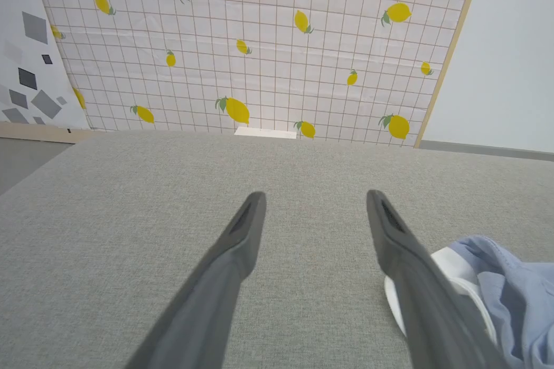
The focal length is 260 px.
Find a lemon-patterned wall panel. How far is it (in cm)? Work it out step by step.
Pixel: (261, 68)
Edges: (67, 73), (440, 73)
Size in the image = 440 - 67 = 373 px
Real size ≈ 125.5 cm
Depth = focal length × real size / size in the image = 260 × 125.5 / 373 = 87.5 cm
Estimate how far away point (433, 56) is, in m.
0.806
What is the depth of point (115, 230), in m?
0.247
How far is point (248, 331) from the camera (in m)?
0.185
